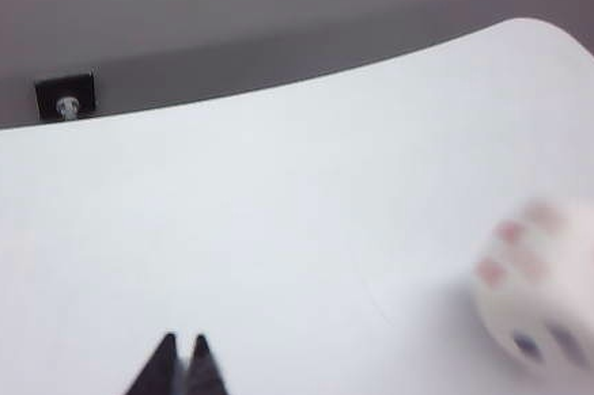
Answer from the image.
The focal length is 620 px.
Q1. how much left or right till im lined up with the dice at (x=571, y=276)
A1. right by 19.4 cm

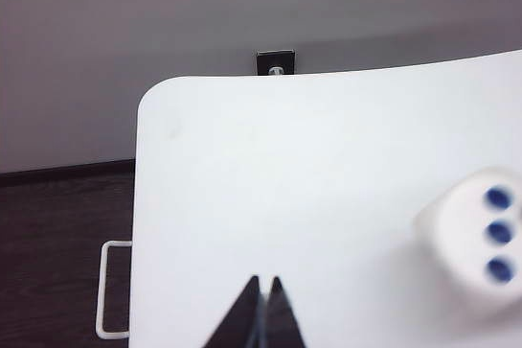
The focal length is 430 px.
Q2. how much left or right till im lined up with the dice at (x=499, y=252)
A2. right by 13.0 cm

